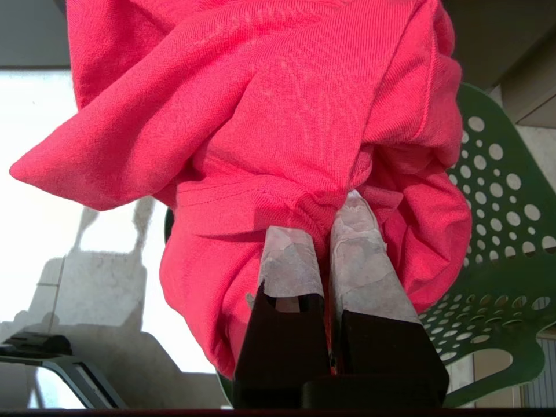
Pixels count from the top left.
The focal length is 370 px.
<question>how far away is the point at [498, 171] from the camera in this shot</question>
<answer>about 0.438 meters</answer>
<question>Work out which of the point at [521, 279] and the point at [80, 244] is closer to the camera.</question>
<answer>the point at [521, 279]</answer>
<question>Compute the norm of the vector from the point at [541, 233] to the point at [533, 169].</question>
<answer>about 0.074 meters</answer>
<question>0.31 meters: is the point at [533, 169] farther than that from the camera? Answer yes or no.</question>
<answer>yes</answer>
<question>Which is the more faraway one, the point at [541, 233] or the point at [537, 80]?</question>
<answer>the point at [537, 80]</answer>
